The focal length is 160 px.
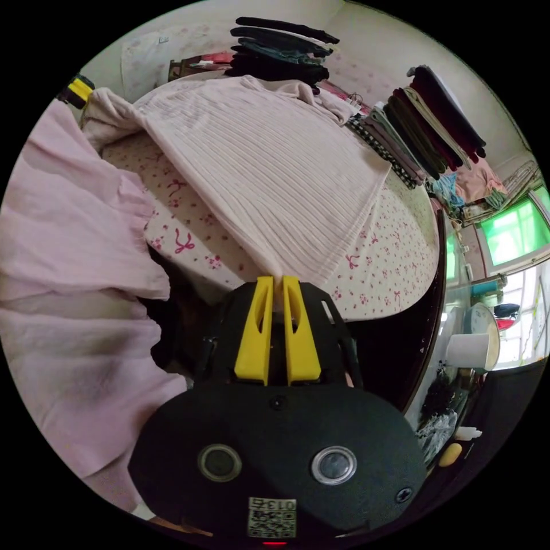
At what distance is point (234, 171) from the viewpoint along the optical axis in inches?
8.77

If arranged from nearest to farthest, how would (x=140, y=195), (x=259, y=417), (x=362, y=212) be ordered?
(x=259, y=417) < (x=140, y=195) < (x=362, y=212)

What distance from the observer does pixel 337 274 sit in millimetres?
248

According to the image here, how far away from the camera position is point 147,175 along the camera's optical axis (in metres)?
0.186

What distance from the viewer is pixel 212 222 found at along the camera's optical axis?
0.205 meters

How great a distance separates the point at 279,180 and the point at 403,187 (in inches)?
22.14

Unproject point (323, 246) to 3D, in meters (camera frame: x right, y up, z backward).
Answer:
(0.075, 0.052, -0.242)

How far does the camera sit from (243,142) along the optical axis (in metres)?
0.240

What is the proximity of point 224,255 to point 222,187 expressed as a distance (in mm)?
106

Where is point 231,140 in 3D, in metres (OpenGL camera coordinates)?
(-0.083, 0.266, -0.234)

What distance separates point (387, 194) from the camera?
37.1cm

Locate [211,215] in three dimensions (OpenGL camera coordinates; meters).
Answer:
(-0.091, 0.091, -0.206)

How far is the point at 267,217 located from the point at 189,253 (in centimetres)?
12.0

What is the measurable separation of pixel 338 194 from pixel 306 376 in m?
0.326

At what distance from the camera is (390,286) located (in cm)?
28.8

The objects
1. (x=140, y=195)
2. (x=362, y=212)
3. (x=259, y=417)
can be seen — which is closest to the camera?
(x=259, y=417)

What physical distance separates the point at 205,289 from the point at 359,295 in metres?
0.245

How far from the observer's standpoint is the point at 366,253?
0.281 m

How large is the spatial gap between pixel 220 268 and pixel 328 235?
0.573ft

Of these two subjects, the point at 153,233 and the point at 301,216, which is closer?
the point at 153,233

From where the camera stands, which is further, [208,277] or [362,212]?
[362,212]

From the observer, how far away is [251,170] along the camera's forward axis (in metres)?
0.233

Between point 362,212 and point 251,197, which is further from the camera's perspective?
point 362,212
